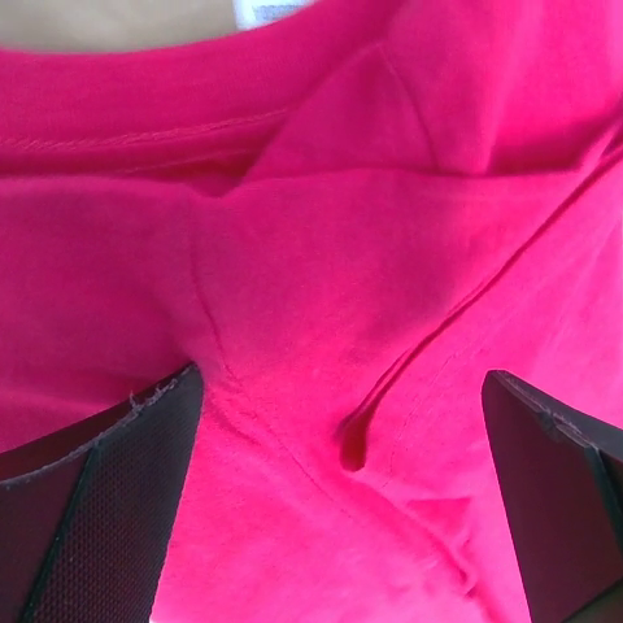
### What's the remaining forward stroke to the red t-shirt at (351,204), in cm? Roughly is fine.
4 centimetres

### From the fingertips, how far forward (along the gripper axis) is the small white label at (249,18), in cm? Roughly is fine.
5 centimetres

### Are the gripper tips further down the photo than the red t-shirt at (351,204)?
yes

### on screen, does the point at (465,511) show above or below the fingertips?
below

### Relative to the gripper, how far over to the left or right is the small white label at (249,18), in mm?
left: 22 millimetres

